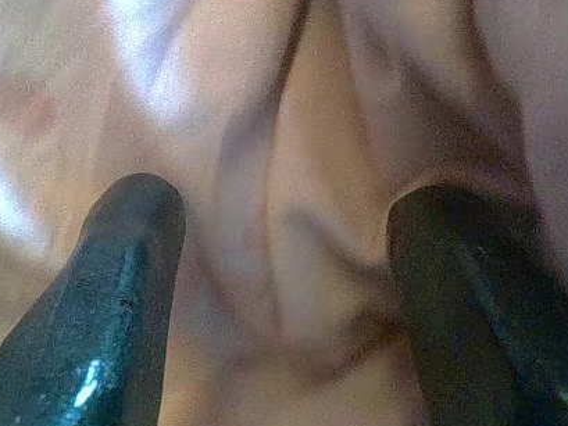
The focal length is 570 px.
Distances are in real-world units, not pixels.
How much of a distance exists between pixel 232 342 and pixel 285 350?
1.1 cm

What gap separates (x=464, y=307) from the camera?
0.072m

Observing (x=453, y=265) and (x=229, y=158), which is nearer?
(x=453, y=265)

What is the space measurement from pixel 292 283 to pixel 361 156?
26mm

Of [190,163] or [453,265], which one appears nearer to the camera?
[453,265]

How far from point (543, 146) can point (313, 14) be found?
0.048 meters

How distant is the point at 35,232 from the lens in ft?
0.353

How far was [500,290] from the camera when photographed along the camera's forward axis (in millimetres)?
68

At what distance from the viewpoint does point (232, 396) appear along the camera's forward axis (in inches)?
4.60

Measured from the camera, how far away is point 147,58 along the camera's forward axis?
0.321 ft

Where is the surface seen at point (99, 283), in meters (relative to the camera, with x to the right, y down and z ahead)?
(-0.022, 0.008, 0.065)

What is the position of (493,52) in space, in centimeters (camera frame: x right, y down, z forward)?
(2.5, -2.0, 6.8)

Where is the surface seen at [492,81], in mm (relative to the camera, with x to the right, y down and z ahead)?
(28, -18, 76)

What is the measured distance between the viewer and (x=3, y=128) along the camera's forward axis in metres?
0.106

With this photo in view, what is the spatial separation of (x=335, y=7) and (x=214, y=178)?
3.6 cm

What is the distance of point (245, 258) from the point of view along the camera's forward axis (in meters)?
0.103

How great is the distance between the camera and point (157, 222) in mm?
91

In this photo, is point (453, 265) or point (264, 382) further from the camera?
point (264, 382)

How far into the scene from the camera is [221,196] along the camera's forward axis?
0.099 metres
